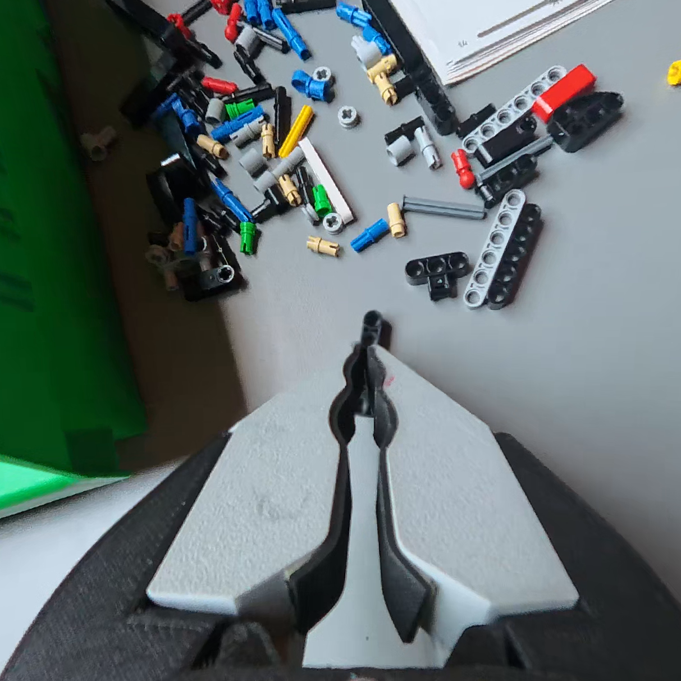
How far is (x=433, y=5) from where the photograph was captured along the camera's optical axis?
0.198 metres

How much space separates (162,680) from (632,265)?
182mm

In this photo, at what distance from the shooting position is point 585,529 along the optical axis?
6.9cm

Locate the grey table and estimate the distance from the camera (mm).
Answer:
[644,378], 152 mm

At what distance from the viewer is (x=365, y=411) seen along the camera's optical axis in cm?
16.3

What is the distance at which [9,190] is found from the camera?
0.507 feet

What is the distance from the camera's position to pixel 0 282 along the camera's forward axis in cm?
13.3

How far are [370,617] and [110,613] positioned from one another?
11.9cm

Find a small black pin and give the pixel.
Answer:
[371,324]

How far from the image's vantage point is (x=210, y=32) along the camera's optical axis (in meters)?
0.220

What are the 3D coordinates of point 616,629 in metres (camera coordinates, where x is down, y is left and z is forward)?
(0.039, -0.037, 0.054)

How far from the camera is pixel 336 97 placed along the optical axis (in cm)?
20.1

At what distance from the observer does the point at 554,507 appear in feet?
0.241

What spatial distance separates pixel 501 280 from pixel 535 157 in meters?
0.047

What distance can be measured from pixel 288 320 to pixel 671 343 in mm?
141

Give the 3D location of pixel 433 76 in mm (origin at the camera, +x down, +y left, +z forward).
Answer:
(-100, -38, 188)
